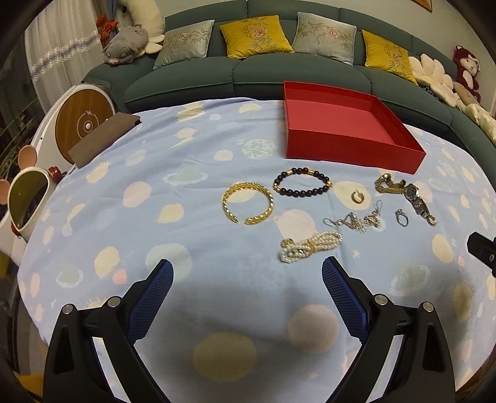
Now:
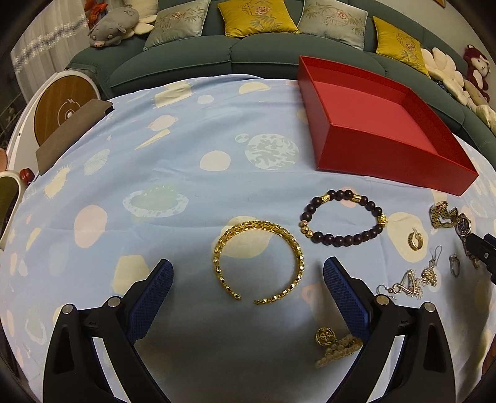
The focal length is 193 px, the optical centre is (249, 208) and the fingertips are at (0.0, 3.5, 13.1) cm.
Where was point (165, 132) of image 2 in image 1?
[189, 138]
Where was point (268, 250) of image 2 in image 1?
[253, 198]
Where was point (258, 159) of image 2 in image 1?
[250, 154]
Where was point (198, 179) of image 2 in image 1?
[213, 165]
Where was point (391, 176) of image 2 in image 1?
[342, 160]
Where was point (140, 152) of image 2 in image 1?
[172, 151]
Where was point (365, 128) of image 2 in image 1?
[320, 129]
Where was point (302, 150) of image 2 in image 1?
[278, 148]
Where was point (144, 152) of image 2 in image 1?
[175, 151]
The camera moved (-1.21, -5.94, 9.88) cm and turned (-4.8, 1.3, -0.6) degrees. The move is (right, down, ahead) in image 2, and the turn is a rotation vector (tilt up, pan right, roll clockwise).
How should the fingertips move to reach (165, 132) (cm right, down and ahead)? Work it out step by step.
Same point in image 1: (189, 138)
Lens distortion: too large to triangulate
Depth ≈ 18.9 cm
Right of the camera ≈ -9.4 cm
Down from the camera ≈ -8.5 cm
From the fingertips = (right, down, depth) − fingertips = (-9.4, -8.5, 18.9) − (0.0, 3.5, 13.1) = (-9.4, -12.0, 5.8) cm
If I closed now, would that point be between the fingertips? no
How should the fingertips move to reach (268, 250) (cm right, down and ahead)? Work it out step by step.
Same point in image 1: (253, 198)
Lens distortion: small
With the camera's turn undone = (253, 198) rotated by (4.8, -1.3, 0.6) degrees = (249, 182)
Shift in y = 182 − 250 = -68 px
Pixels from centre = 182 − 208 = -26 px
Depth = (focal length × move down − pixels from centre × move ahead) / shift = (193 × (-5.94) − (-26) × 9.88) / (-68) = (-1146.42 − (-256.88)) / (-68) = -889.54 / (-68) = 13.1 cm
Right of the camera = (x − centre x) × depth / focal length = (268 − 249) × 13.1 / 193 = 1.3 cm
Down from the camera = (y − centre y) × depth / focal length = (250 − 208) × 13.1 / 193 = 2.9 cm
From the fingertips = (right, down, depth) − fingertips = (1.3, 2.9, 13.1) − (0.0, 3.5, 13.1) = (1.3, -0.6, 0.0) cm
If I closed now, would that point be between the fingertips? yes
